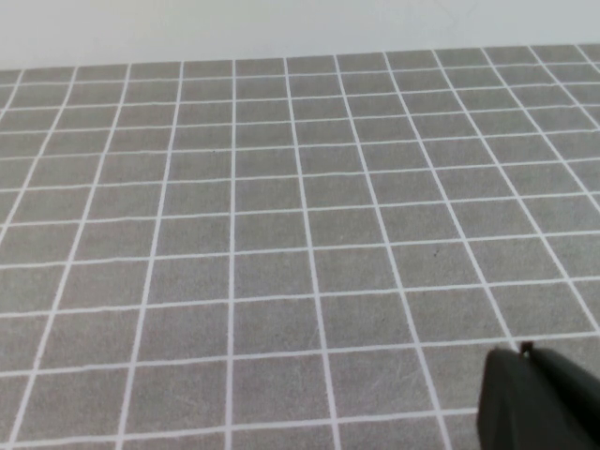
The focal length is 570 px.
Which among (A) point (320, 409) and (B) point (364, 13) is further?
(B) point (364, 13)

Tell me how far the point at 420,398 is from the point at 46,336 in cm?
20.8

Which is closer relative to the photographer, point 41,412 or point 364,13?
point 41,412

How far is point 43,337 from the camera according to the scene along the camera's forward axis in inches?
12.56

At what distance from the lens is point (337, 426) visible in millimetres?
285

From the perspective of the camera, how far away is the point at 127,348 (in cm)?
31.4

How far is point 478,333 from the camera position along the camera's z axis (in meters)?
0.338

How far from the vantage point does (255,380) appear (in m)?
0.303

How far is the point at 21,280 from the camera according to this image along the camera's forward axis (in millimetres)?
350

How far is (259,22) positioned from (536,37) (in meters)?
0.303

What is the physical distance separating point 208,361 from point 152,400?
3.6 cm

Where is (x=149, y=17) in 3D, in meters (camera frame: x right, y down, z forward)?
(-0.146, -0.216, 0.563)

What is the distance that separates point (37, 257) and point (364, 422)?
0.224m

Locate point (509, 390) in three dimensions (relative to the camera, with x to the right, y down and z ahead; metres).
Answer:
(0.035, 0.026, 0.096)

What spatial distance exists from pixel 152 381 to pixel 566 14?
1.890 feet

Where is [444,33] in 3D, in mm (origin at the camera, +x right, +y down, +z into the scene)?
(156, -217, 610)

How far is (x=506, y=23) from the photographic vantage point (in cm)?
61.3

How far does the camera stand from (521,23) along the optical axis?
615mm

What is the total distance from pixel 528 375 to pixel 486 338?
248 mm

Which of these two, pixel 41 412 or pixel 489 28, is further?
pixel 489 28

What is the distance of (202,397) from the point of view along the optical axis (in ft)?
0.959
